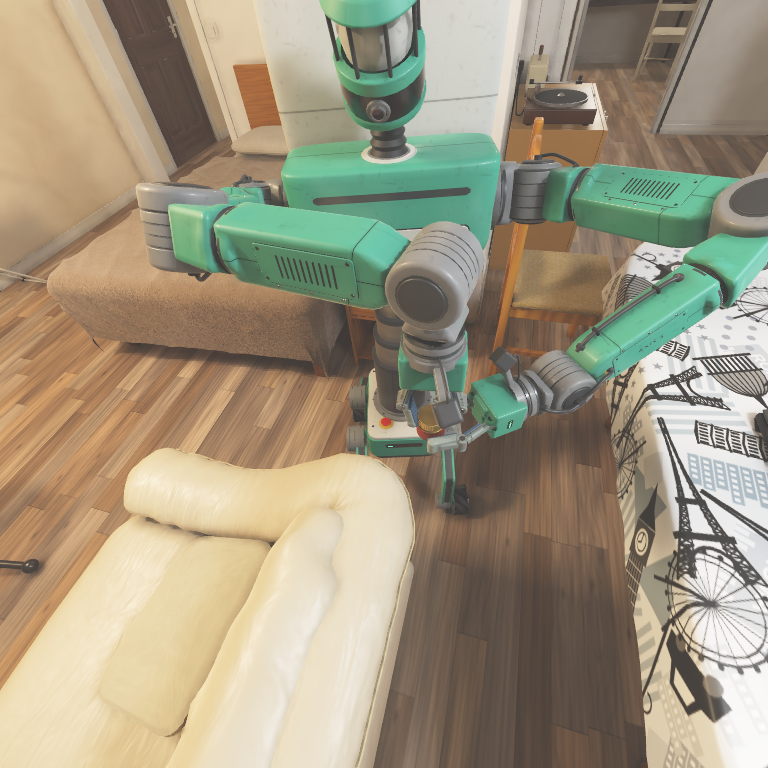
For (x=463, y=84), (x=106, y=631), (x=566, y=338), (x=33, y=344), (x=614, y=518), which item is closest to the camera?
(x=463, y=84)

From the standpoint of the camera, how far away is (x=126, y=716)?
79.1 cm

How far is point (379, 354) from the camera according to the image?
1.11m

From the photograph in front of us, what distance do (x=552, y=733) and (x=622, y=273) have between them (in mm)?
1314

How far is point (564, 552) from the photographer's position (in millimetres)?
1339

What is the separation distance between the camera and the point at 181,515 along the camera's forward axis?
1.02 metres

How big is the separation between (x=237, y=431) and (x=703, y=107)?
4.80m

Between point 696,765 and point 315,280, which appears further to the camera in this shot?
point 696,765

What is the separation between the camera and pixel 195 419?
1841mm

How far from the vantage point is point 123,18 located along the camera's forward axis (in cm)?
326.3

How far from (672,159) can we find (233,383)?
4.02 meters

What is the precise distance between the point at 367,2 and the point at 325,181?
256 mm

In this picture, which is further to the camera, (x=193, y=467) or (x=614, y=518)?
(x=614, y=518)

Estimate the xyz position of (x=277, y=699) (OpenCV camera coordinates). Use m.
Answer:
(-0.145, 0.429, 0.523)

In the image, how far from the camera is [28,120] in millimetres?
2722

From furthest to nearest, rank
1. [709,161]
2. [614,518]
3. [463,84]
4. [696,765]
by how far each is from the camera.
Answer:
[709,161], [614,518], [463,84], [696,765]

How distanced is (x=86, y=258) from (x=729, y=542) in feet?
8.10

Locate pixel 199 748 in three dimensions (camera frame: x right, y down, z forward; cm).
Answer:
(-23.5, 46.4, 49.0)

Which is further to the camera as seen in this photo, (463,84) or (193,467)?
(193,467)

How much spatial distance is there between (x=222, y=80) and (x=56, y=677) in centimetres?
352.8

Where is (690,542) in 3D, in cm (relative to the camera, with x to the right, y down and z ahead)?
(50.5, 26.1, 63.4)

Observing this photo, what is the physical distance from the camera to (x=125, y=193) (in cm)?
349.1

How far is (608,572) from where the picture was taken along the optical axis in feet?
4.23
